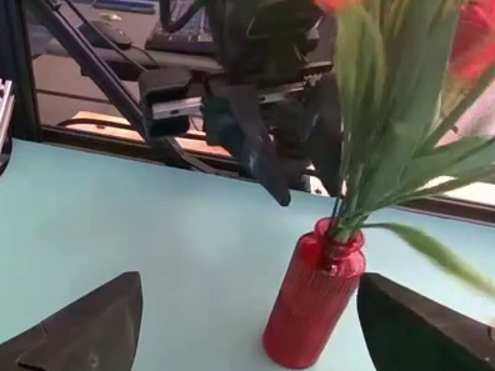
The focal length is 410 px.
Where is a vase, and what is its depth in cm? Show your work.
Pixel: (311, 296)
Opposite edges: (283, 283), (344, 308)
Apparent span = sqrt((344 - 283)**2 + (308 - 283)**2) = 66 px
Actual span ~ 4.8 cm
Distance = focal length * actual span / apparent span = 410 * 4.8 / 66 = 29.8 cm
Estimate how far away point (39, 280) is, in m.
0.385
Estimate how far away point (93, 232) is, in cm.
44.7
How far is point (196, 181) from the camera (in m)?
0.549
